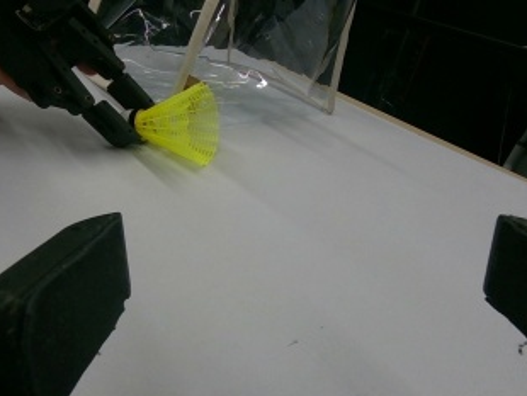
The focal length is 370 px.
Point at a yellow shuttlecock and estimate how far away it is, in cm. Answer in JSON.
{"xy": [175, 124], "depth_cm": 28.2}
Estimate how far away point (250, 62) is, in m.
0.464
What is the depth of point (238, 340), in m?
0.171
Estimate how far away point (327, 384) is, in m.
0.162
